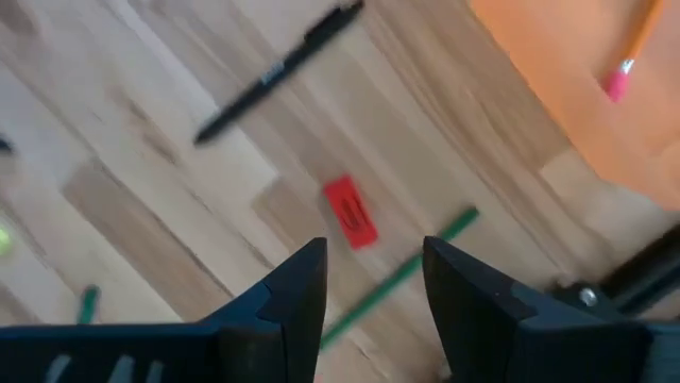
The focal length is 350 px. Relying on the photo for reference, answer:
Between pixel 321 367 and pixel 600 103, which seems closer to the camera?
pixel 600 103

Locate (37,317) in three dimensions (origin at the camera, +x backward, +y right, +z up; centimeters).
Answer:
(-26.6, -24.1, -9.7)

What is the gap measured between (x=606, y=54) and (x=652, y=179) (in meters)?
0.089

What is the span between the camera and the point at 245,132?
0.237 meters

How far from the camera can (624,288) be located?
225 mm

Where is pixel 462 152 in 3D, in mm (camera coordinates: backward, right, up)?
(-232, 78, 27)

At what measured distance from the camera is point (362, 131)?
0.766 feet

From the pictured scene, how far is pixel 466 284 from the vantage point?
0.248ft

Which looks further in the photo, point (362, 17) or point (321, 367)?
point (321, 367)

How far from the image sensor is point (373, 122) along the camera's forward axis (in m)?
0.232

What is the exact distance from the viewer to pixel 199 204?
246 mm

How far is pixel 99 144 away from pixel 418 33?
0.768 feet

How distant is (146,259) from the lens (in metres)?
0.254

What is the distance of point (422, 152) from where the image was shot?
23.4 cm

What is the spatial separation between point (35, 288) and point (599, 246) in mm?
418

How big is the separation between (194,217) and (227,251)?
0.112 ft

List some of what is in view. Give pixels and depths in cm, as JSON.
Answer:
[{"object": "orange pencil", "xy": [627, 48], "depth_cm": 21.7}, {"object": "green pencil", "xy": [398, 279], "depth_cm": 24.7}, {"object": "black pen", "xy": [278, 72], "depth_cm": 22.9}, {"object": "red eraser", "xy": [351, 211], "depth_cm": 23.9}]

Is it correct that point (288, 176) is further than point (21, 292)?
No
